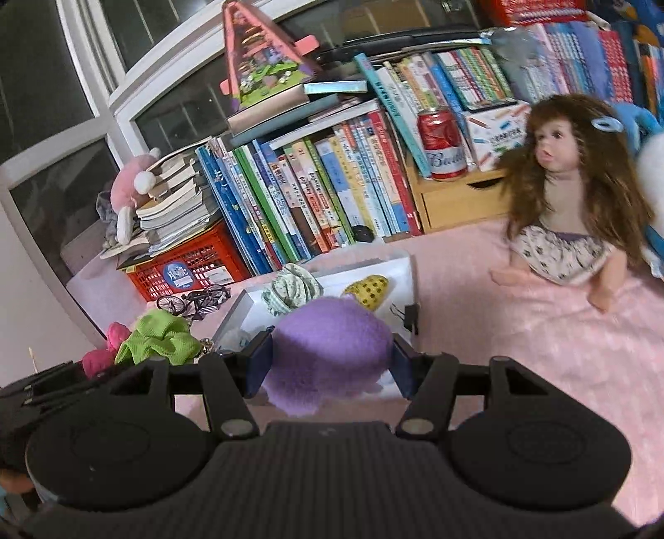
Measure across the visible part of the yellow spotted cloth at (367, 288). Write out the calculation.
Real size ≈ 4.6 cm
Edge pixels: (354, 281), (385, 298)
Size in the image = √((385 - 354)² + (298 - 281)²) = 35 px
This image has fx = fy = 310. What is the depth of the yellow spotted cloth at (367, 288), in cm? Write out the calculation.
Depth = focal length · real size / size in the image = 310 · 4.6 / 35 = 40.7 cm
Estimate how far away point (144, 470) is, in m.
0.039
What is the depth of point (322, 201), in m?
0.573
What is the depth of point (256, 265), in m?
0.639
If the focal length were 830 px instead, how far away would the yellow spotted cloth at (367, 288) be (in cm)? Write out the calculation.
Depth = focal length · real size / size in the image = 830 · 4.6 / 35 = 109.1 cm
